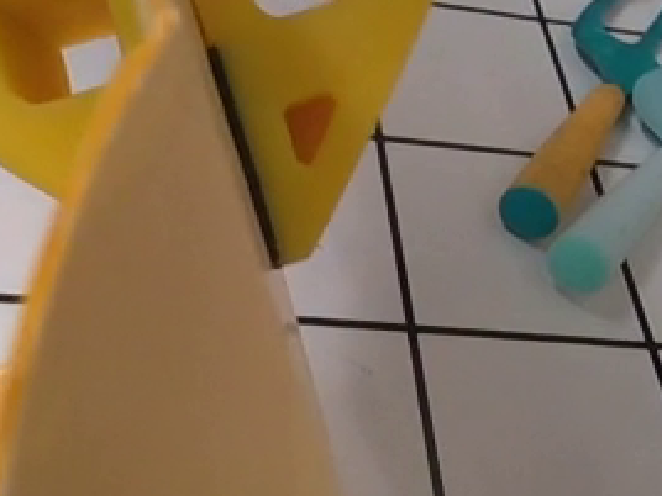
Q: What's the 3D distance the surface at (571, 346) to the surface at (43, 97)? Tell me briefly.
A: Around 32.2 cm, point to point.
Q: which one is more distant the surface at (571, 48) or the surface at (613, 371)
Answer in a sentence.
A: The more distant is the surface at (571, 48).
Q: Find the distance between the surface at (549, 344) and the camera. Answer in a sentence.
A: It's 38.2 cm away.
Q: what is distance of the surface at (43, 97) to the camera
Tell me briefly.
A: About 8.9 cm from the camera.
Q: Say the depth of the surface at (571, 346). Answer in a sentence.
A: The surface at (571, 346) sits about 38.4 cm away.
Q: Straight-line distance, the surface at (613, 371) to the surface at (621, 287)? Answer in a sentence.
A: That's roughly 4.4 cm.
